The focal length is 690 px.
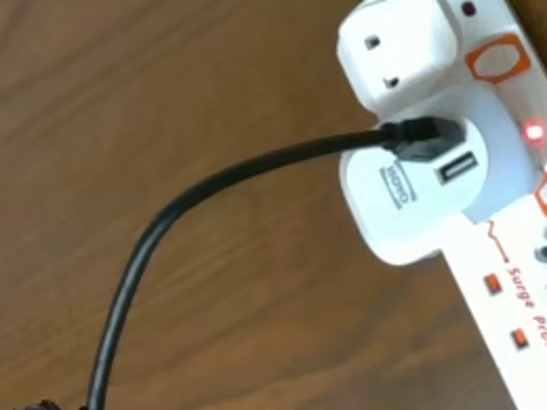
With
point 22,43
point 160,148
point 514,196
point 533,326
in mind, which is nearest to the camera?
point 514,196

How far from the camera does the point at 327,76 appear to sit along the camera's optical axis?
314mm

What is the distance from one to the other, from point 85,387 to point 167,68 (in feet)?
0.595

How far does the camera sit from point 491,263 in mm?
247

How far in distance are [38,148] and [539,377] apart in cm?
30.7

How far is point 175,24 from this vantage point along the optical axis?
14.28 inches

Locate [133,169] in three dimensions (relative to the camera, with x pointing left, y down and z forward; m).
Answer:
(0.072, -0.019, 0.379)

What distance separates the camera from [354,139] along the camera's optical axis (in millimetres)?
192

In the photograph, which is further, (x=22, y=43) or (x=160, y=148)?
(x=22, y=43)

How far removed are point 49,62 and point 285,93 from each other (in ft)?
0.524

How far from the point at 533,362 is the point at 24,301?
30.2cm

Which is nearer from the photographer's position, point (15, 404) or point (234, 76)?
point (234, 76)

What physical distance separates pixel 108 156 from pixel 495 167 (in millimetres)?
237

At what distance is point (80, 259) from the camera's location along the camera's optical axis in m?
0.401

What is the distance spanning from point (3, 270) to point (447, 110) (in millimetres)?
312

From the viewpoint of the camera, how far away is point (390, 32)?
0.264m

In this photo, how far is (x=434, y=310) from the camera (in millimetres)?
286

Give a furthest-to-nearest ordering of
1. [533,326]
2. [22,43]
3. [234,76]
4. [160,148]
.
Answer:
1. [22,43]
2. [160,148]
3. [234,76]
4. [533,326]

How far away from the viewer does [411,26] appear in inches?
10.14

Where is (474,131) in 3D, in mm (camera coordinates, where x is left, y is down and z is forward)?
(-66, -24, 216)

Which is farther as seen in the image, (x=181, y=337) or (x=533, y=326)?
(x=181, y=337)

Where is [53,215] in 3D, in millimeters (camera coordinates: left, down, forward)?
(121, 6, 412)

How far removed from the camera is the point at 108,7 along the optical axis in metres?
0.388
